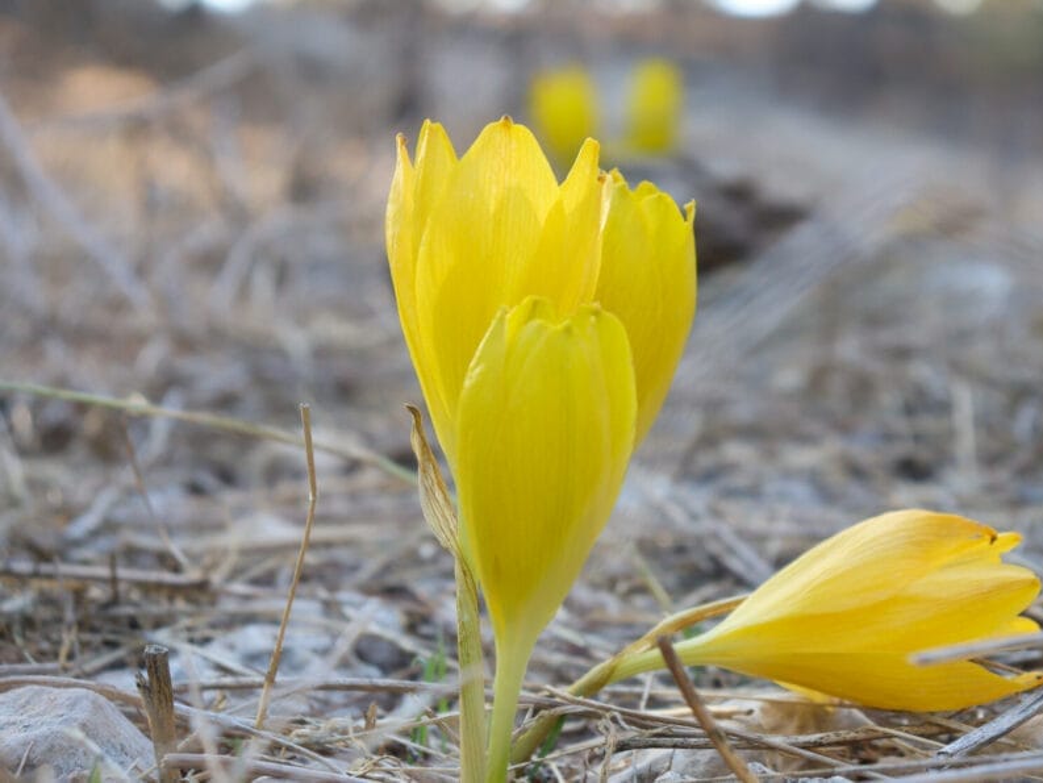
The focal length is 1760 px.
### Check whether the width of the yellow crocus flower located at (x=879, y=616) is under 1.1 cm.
No

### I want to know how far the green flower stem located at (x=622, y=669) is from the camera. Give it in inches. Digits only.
8.5

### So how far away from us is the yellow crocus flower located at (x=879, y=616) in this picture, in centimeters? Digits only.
21.1

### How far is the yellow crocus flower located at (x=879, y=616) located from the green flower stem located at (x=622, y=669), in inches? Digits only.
1.3

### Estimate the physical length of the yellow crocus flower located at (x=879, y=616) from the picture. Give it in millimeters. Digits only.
51

